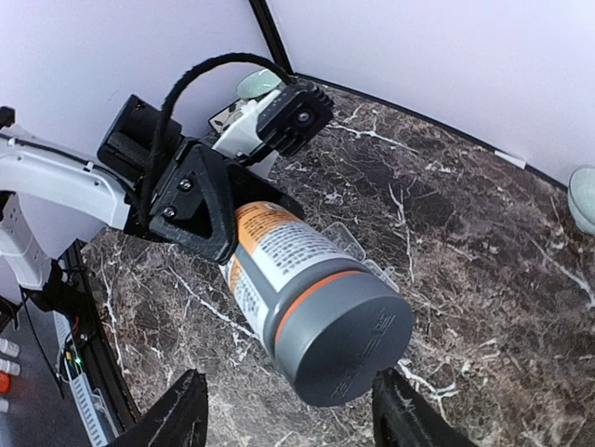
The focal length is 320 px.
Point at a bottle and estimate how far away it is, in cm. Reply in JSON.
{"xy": [333, 326], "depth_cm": 9.3}
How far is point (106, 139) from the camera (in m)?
0.24
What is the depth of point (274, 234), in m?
0.14
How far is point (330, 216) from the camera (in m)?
0.49
